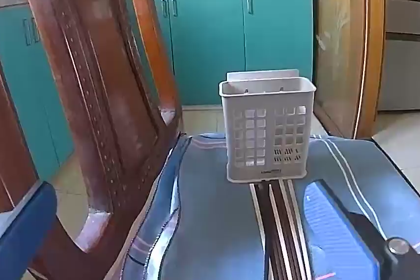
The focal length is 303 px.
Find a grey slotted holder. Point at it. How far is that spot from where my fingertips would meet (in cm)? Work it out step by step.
Where the fingertips would meet: at (179, 176), depth: about 13.1 cm
Grey slotted holder: at (266, 125), depth: about 42.4 cm
Forward = object depth - fingertip depth = 42.4 - 13.1 = 29.3 cm
Right of the fingertips: about 12.6 cm
Down from the fingertips: about 0.5 cm
Straight-line distance = sqrt(forward^2 + right^2 + down^2) = sqrt(29.3^2 + 12.6^2 + 0.5^2) = 31.9 cm
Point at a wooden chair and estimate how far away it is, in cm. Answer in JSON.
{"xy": [55, 17], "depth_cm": 24.6}
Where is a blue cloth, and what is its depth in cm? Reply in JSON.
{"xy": [207, 254], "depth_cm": 32.0}
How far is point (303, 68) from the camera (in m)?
1.654
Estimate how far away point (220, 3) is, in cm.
158.1
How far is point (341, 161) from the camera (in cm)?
45.4
